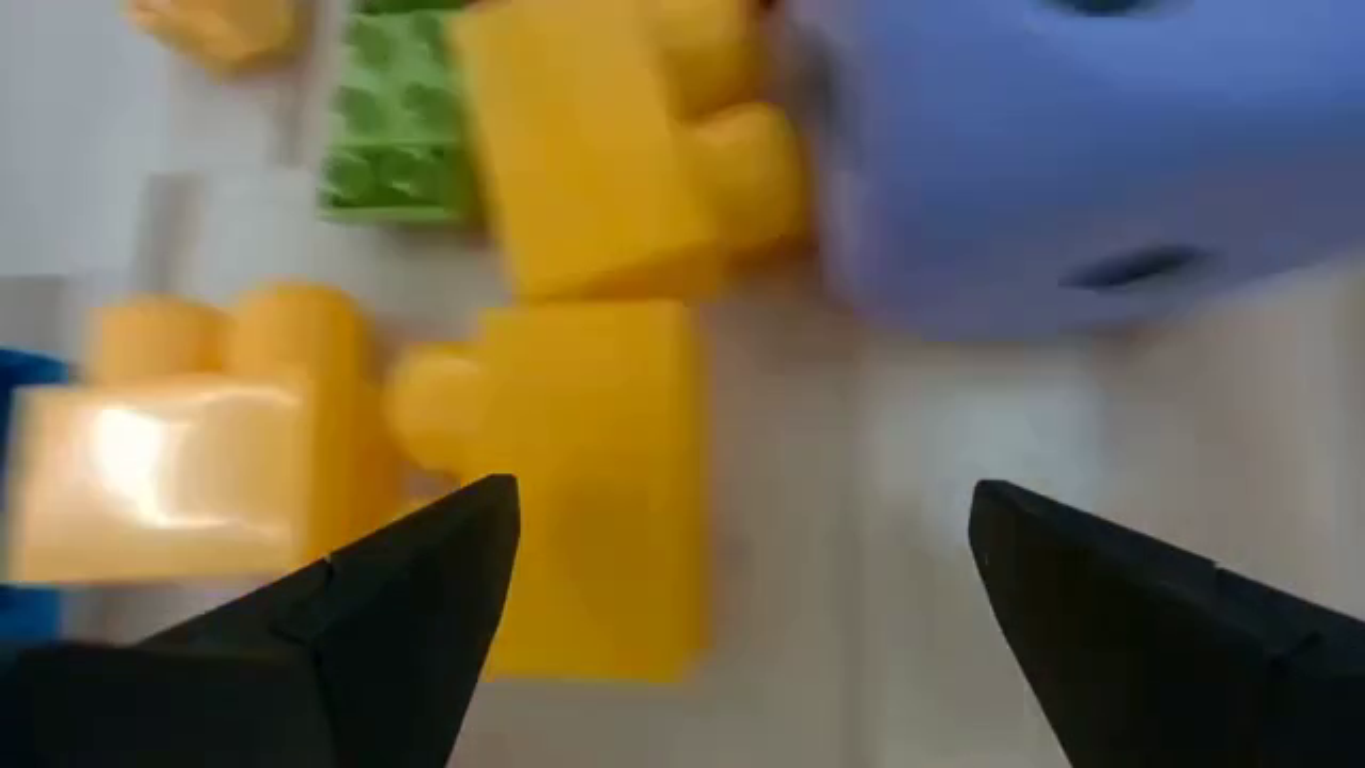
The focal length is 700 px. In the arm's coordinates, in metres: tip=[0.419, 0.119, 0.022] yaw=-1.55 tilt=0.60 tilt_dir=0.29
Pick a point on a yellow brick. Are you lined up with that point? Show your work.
Yellow brick: at (600, 470)
Spot straight below the gripper: (764, 511)
Error right in the image ≈ -0.025 m
Error up in the image ≈ 0.006 m
Image right, in the arm's axes = (cos(yaw), sin(yaw)) = (cos(-1.55), sin(-1.55)) = (0.021, -1.000)
Image up, in the arm's axes = (-sin(yaw), cos(yaw)) = (1.000, 0.021)
Move = error right × image right + error up × image up = -0.025 × (0.021, -1.000) + 0.006 × (1.000, 0.021) = (0.005, 0.025) m
Goal = tip + move = (0.419, 0.119) + (0.005, 0.025) = (0.424, 0.144) m
Length of the move = √(0.005² + 0.025²) = 0.025 m
Lined up (within 0.02 m)? 0.025 ≥ 0.02, so no
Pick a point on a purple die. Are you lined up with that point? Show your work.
Purple die: at (1065, 148)
Spot straight below the gripper: (764, 511)
Error right in the image ≈ 0.037 m
Error up in the image ≈ 0.034 m
Image right, in the arm's axes = (cos(yaw), sin(yaw)) = (cos(-1.55), sin(-1.55)) = (0.021, -1.000)
Image up, in the arm's axes = (-sin(yaw), cos(yaw)) = (1.000, 0.021)
Move = error right × image right + error up × image up = 0.037 × (0.021, -1.000) + 0.034 × (1.000, 0.021) = (0.035, -0.036) m
Goal = tip + move = (0.419, 0.119) + (0.035, -0.036) = (0.454, 0.083) m
Length of the move = √(0.035² + (-0.036)²) = 0.050 m
Lined up (within 0.02 m)? 0.050 ≥ 0.02, so no
